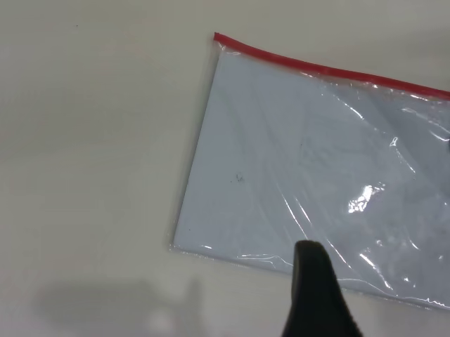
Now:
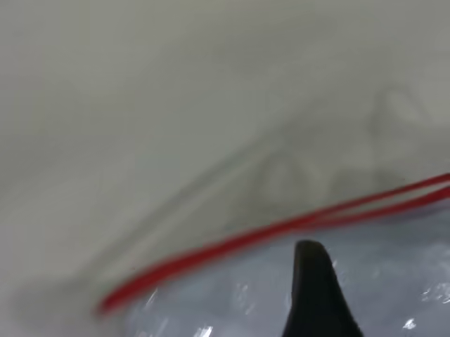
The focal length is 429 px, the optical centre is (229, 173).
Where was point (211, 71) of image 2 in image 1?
[298, 33]
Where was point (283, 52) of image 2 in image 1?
[361, 33]
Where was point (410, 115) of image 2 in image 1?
out of view
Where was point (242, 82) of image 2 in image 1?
[321, 48]
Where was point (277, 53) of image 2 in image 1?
[355, 33]
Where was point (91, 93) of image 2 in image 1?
[203, 27]
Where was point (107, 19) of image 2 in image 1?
out of view
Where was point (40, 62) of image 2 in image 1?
out of view
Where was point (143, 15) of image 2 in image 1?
out of view
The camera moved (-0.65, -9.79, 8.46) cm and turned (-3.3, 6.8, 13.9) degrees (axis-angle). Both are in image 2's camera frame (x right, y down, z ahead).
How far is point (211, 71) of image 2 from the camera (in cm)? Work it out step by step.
Same point in image 1: (298, 33)
Lens distortion: small
Corrected for the turn = (298, 33) rotated by (3.3, -6.8, -13.9) degrees = (209, 0)
Disparity in y = 0 − 71 = -71 px
Pixels from centre = 0 − 173 = -173 px
Depth = (focal length × move down − pixels from centre × move ahead) / disparity = (429 × (-9.79) − (-173) × 8.46) / (-71) = (-4199.91 − (-1463.58)) / (-71) = -2736.33 / (-71) = 38.5 cm
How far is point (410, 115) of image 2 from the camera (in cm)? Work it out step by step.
Same point in image 1: out of view, so can't triangulate
Depth ≈ 44.7 cm
